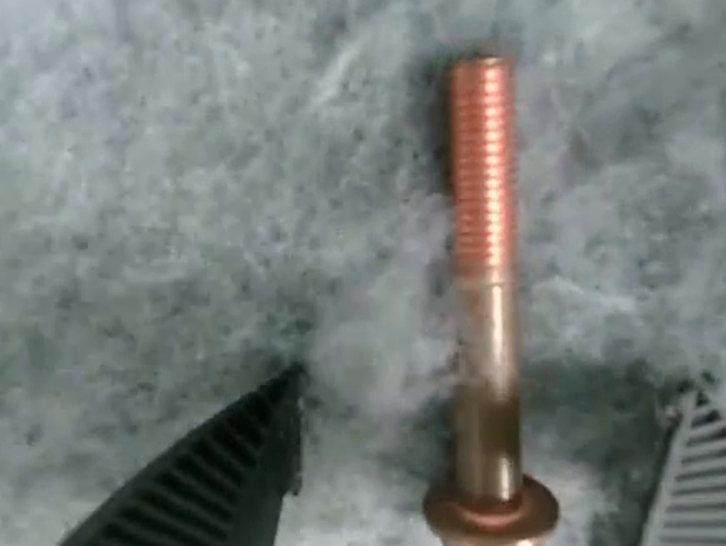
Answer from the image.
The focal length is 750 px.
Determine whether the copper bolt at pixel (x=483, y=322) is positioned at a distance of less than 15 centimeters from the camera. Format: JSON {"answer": true}
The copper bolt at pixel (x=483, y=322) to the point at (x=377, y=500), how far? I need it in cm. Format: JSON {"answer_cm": 4}
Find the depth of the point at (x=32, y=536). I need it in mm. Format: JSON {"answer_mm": 124}
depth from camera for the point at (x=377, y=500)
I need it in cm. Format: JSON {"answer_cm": 12}
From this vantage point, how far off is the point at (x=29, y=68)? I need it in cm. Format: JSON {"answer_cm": 10}
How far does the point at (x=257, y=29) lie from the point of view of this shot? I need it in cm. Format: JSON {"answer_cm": 10}
